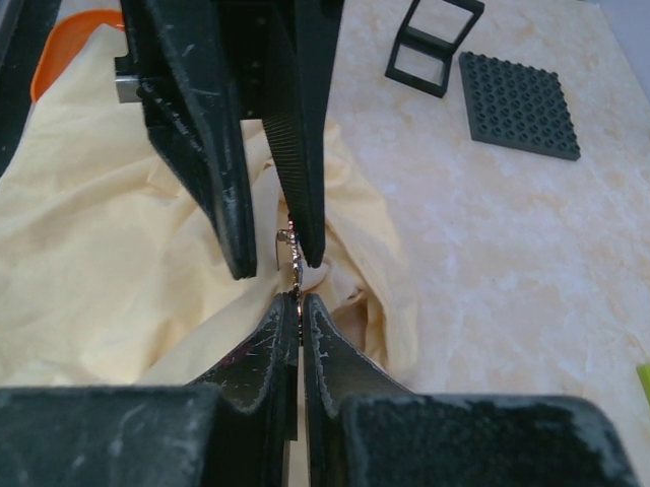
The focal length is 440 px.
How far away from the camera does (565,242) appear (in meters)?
0.434

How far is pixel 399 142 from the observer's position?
43.8cm

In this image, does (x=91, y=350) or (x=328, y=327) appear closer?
(x=328, y=327)

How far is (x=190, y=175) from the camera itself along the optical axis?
15.8 cm

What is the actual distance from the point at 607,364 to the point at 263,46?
1.281 feet

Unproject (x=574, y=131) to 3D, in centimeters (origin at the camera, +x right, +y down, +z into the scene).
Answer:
(28.2, -12.7, 50.3)

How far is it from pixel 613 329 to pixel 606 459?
1.464 feet

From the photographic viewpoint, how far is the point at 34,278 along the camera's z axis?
0.966 ft

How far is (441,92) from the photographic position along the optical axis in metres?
0.477

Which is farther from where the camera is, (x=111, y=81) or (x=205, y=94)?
(x=111, y=81)

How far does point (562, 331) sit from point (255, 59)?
35.4cm

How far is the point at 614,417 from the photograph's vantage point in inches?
14.20

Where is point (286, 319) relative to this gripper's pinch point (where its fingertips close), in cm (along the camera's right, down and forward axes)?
(-0.2, -0.1, -3.1)

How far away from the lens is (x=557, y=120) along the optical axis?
0.499 metres

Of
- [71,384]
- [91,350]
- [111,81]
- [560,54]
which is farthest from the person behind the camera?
[560,54]

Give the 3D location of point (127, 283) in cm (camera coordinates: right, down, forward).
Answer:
(-14.2, 2.9, 31.0)

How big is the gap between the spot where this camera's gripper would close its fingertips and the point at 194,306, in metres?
0.187

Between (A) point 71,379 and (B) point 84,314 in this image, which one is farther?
(B) point 84,314

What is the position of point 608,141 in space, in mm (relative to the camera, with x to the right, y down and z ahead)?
(334, -120, 523)

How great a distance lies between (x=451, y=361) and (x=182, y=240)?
0.738ft

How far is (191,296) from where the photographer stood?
31.3cm

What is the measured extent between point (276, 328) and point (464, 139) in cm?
41.0

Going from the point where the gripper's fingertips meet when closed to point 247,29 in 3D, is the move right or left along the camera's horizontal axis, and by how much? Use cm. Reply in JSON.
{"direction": "left", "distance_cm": 1.9}

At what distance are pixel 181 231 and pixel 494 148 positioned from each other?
1.099ft

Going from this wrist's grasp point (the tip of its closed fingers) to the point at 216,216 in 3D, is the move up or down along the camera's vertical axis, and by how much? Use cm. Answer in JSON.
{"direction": "up", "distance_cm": 3.0}

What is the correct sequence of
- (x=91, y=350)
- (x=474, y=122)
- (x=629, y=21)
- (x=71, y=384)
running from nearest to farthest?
(x=71, y=384) < (x=91, y=350) < (x=474, y=122) < (x=629, y=21)

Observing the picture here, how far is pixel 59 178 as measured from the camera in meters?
0.318
